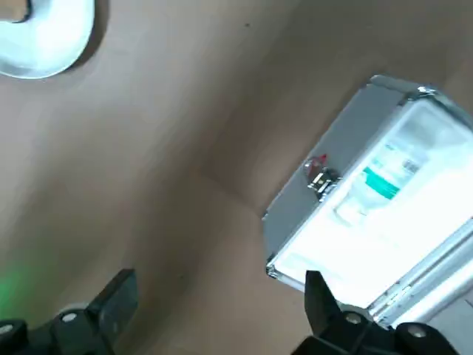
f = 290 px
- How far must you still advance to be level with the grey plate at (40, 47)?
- 20.0 cm
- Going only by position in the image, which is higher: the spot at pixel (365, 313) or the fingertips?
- The fingertips
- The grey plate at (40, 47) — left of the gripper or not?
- Yep
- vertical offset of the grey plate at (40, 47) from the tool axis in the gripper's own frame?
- 18.4 cm up
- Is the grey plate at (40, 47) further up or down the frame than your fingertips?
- Up
